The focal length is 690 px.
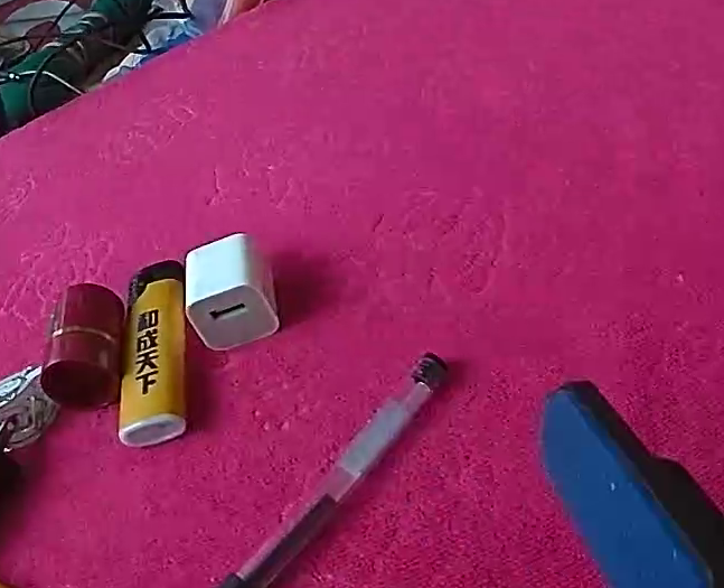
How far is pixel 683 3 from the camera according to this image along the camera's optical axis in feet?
0.957

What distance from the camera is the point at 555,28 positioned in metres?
0.312

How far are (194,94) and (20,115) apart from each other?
207mm

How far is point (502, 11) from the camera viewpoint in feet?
1.113

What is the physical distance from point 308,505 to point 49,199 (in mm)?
262

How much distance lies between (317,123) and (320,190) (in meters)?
0.053

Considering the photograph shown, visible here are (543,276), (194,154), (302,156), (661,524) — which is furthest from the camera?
(194,154)

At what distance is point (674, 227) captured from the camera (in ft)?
0.692

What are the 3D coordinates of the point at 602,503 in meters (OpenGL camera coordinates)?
(0.036, -0.032, -0.095)

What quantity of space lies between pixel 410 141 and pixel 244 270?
0.103 m

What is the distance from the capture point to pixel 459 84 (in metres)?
0.307

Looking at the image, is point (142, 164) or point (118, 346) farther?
point (142, 164)

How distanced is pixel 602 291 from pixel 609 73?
0.395 ft

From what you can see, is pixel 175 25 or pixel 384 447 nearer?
pixel 384 447

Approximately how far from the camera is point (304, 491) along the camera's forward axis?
19.2cm

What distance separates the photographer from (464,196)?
0.255 metres

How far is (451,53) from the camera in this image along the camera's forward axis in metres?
0.328

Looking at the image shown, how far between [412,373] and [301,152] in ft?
0.477

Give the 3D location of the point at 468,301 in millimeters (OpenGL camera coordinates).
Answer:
(34, -3, -222)

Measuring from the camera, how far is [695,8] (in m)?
0.287

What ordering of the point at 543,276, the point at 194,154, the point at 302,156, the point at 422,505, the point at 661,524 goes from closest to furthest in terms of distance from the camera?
1. the point at 661,524
2. the point at 422,505
3. the point at 543,276
4. the point at 302,156
5. the point at 194,154

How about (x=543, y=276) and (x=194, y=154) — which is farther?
(x=194, y=154)

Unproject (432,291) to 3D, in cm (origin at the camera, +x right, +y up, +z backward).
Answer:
(2.3, 0.0, -23.0)
